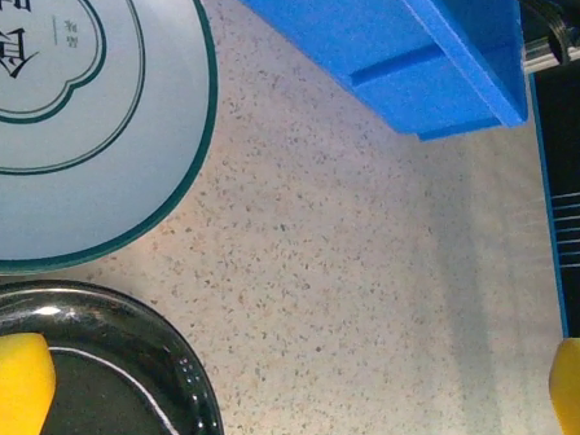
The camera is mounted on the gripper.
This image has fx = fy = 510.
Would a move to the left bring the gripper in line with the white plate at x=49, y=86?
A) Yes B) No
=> A
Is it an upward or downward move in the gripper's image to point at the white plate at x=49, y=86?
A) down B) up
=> B
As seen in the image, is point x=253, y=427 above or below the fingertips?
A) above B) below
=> B
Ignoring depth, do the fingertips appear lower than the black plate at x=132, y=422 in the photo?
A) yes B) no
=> B
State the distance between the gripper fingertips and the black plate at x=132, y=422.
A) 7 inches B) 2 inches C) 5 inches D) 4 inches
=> C
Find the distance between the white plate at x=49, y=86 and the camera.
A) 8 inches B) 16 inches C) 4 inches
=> A
